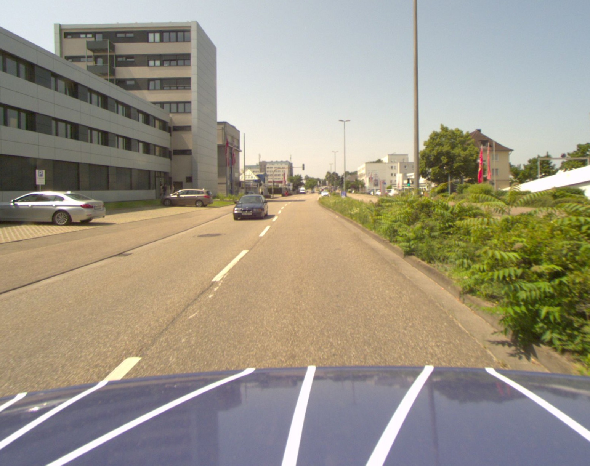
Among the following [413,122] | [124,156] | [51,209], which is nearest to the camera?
[413,122]

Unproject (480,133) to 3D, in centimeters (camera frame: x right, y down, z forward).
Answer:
(3782, -2013, 6702)

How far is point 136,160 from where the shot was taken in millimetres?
36412

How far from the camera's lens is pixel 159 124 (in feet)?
139

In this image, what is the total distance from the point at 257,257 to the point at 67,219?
1089 centimetres

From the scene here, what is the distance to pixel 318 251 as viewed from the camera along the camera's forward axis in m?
9.28

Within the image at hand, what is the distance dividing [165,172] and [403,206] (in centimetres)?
4138

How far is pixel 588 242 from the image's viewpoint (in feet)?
9.65

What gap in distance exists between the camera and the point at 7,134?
854 inches

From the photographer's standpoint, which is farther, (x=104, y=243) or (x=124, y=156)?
(x=124, y=156)

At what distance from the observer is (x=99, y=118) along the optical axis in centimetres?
3016

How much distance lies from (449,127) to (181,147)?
121 feet

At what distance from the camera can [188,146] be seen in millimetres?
47210

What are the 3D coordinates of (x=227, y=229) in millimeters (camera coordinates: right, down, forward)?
(-2945, -211, 15655)

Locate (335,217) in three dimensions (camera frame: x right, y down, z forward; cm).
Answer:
(218, -86, 1842)

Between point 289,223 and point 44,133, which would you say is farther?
point 44,133

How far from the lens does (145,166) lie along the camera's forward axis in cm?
3814

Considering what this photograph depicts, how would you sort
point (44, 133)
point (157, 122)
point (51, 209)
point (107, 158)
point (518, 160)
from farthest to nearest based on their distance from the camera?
point (518, 160) → point (157, 122) → point (107, 158) → point (44, 133) → point (51, 209)

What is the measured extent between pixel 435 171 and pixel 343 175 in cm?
1289

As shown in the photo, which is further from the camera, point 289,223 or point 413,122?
point 289,223

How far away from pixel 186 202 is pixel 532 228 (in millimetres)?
29749

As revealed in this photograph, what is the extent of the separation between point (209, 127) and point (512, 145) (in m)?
56.3

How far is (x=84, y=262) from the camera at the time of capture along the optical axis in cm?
895
